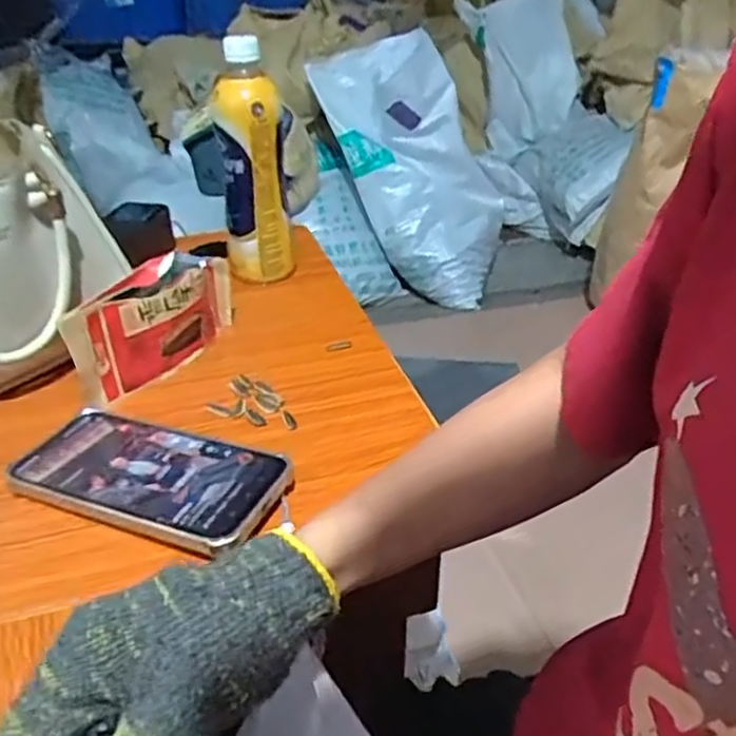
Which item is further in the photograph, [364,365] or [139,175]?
[139,175]

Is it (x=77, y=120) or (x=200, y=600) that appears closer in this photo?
(x=200, y=600)

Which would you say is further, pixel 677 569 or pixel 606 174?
pixel 606 174

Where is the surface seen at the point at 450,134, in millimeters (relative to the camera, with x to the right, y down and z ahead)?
(210, -593, 1781)

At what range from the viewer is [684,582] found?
0.547ft

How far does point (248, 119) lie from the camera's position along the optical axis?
0.635 meters

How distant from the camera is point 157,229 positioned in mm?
736

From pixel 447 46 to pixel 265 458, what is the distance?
2344 mm

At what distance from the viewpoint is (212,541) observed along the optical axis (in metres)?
0.379

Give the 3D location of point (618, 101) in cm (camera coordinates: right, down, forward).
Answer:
(73.5, -78.2, 205.7)

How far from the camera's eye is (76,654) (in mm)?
250

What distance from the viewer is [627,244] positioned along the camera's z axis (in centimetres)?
153.5

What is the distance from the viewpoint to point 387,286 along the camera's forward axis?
6.375 feet

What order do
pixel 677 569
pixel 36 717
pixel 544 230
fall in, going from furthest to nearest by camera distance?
pixel 544 230
pixel 36 717
pixel 677 569

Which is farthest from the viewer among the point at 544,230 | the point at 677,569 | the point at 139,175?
the point at 544,230

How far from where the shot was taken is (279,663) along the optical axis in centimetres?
27.4

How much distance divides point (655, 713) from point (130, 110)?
2.170 metres

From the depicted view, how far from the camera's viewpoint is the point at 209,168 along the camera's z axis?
0.977 m

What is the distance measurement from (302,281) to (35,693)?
0.486 m

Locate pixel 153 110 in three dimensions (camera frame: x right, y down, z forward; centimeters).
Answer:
(-67.1, -80.6, 219.2)

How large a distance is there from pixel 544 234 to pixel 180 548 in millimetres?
2068

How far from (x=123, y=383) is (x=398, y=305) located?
4.920 ft

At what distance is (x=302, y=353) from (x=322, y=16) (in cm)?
162.1
